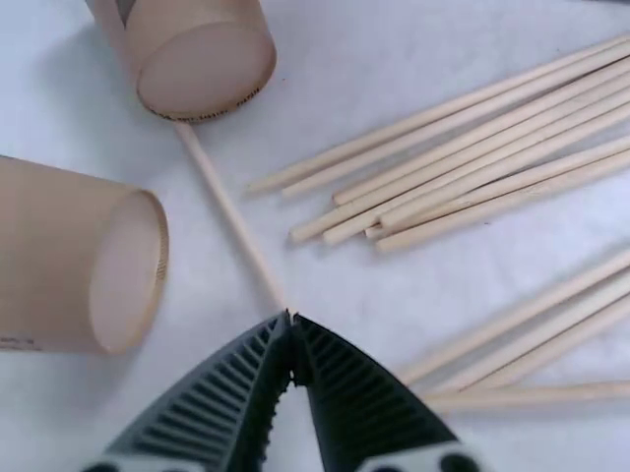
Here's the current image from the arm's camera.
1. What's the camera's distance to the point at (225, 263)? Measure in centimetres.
16.7 centimetres
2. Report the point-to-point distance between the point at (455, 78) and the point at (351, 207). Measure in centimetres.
7.0 centimetres
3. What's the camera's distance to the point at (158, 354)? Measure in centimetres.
15.9 centimetres
